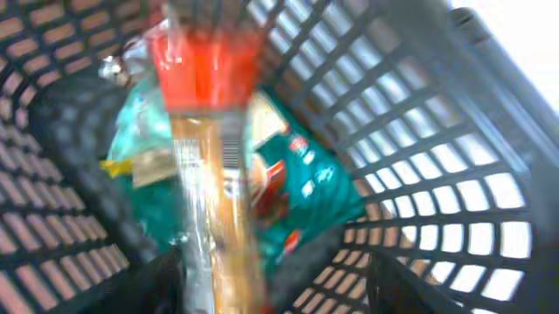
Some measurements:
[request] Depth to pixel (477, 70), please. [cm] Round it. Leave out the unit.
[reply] 18
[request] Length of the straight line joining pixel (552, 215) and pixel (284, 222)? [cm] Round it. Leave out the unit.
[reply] 20
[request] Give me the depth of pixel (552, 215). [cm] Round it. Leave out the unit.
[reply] 18
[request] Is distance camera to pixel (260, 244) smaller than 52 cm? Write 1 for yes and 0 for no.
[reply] 1
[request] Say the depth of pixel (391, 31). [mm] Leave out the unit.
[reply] 204
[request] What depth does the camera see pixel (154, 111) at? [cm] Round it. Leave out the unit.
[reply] 24
